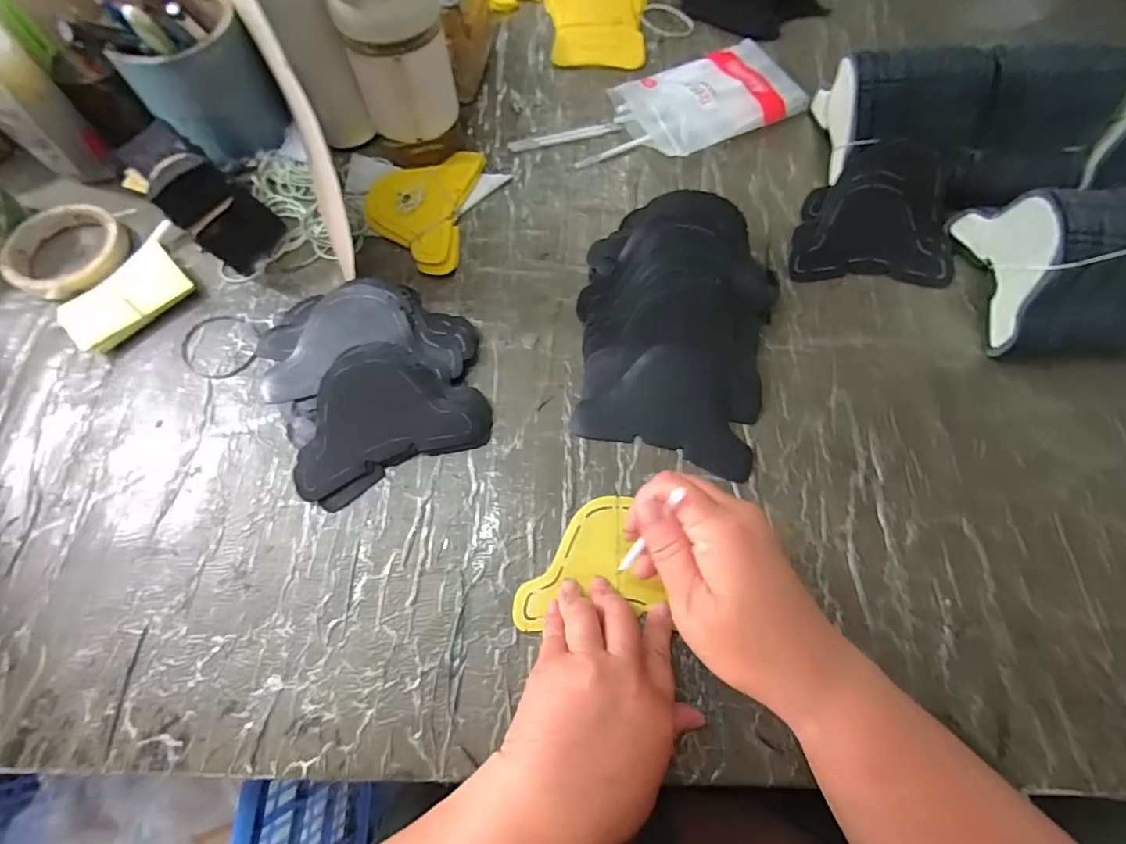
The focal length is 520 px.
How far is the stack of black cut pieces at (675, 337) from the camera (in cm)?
40.3
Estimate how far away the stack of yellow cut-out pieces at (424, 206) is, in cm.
47.7
